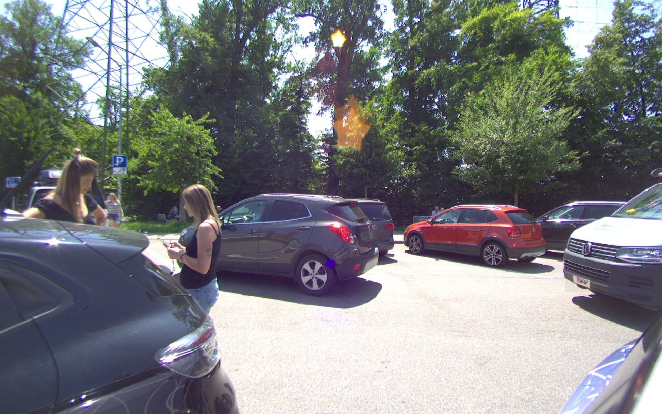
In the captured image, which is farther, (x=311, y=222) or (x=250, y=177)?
(x=250, y=177)

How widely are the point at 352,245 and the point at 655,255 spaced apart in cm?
387

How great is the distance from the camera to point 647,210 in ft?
16.7

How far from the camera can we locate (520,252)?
7.91m

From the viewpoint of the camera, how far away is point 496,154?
18.8 m

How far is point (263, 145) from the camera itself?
93.3ft

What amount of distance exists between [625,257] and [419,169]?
22275 millimetres

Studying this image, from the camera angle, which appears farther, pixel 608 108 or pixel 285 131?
pixel 285 131

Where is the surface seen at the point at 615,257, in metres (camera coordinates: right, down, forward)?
(3.83, 0.70, 4.54)

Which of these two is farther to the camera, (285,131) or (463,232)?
(285,131)

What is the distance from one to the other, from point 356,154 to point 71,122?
51.4 meters

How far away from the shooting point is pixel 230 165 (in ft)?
86.8

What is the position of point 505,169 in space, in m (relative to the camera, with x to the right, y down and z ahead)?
(9.42, -1.72, 18.04)

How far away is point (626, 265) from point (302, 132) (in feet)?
78.4

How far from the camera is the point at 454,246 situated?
9211 mm

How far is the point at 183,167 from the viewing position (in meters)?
17.8

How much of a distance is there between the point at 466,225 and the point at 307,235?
5.19 metres

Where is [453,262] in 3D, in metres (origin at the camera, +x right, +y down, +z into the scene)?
(3.22, 1.45, 8.68)

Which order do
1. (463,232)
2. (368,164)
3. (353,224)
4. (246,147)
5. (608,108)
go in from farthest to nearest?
(246,147), (608,108), (368,164), (463,232), (353,224)

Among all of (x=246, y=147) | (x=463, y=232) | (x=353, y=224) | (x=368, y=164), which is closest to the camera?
(x=353, y=224)

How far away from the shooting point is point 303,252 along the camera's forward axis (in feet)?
19.1

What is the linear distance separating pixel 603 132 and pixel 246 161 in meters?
23.0

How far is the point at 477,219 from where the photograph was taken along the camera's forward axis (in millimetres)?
8862
